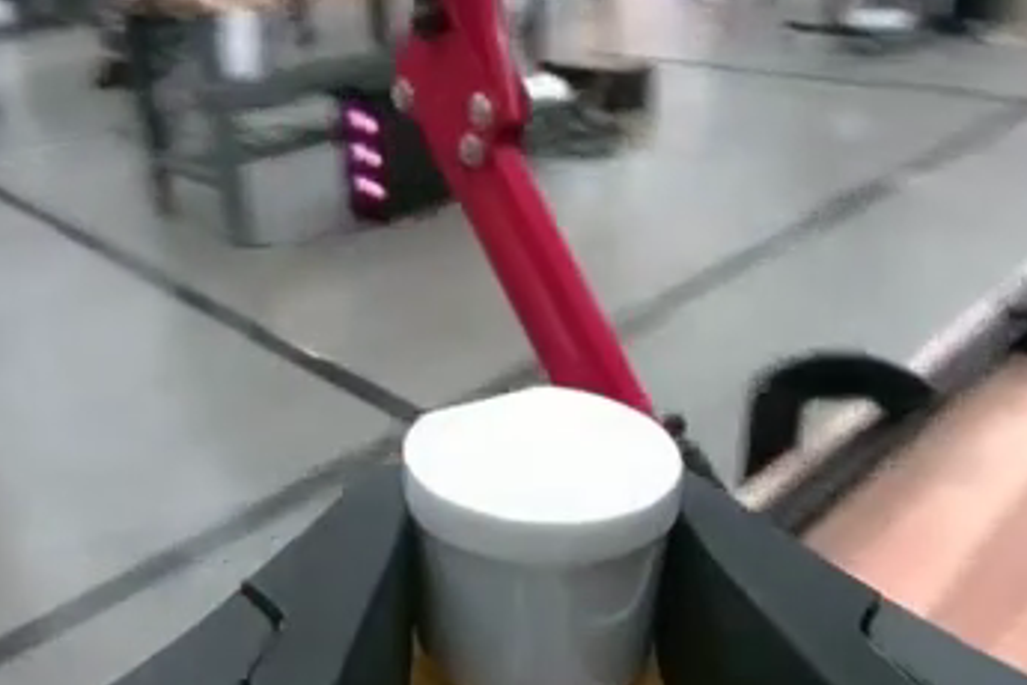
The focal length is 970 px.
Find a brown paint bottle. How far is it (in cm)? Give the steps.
Location: (540, 466)
Edges: (420, 638), (646, 645)
Span in pixels = sqrt((646 - 420)**2 + (645 - 638)**2) = 226 px
Actual span ~ 2.2 cm
Depth = focal length * actual span / span in pixels = 970 * 2.2 / 226 = 9.4 cm
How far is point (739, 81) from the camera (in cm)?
493.7
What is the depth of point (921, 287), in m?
2.679
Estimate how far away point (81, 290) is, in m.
3.157
